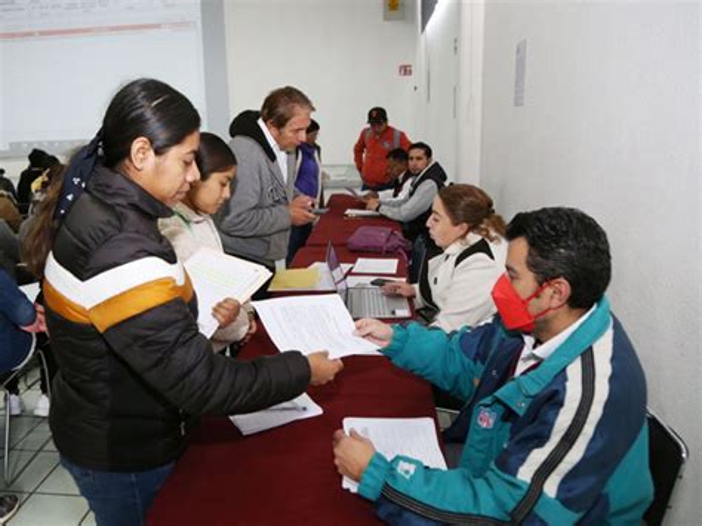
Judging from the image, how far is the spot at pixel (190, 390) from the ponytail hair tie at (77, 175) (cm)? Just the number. 42.0
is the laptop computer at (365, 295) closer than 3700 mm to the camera Yes
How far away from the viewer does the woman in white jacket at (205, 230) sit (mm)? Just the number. 2043
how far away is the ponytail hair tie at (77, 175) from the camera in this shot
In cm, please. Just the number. 137.2
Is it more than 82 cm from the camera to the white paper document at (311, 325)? Yes
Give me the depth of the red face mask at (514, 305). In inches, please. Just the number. 59.3
